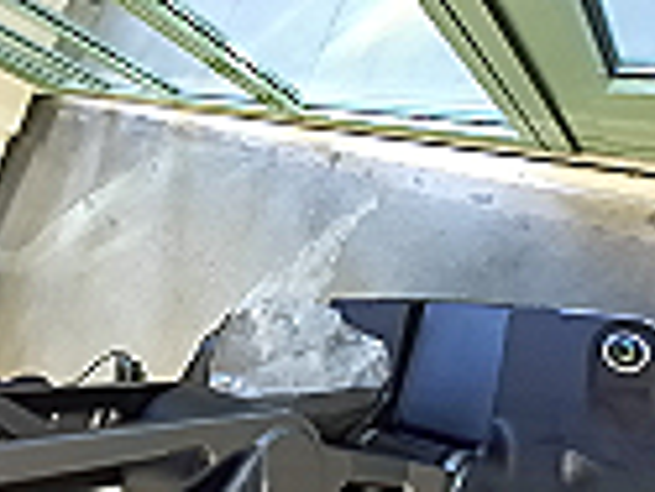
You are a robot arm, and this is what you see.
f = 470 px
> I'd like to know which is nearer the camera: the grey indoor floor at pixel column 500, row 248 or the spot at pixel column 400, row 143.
the grey indoor floor at pixel column 500, row 248
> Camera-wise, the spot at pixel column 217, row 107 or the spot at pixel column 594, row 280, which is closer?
the spot at pixel column 594, row 280
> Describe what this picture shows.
A crumpled, pale translucent item sits by black gripper parts and a dark blue object, with a grey surface and green-framed glass panes beyond.
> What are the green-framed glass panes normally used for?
Letting in daylight
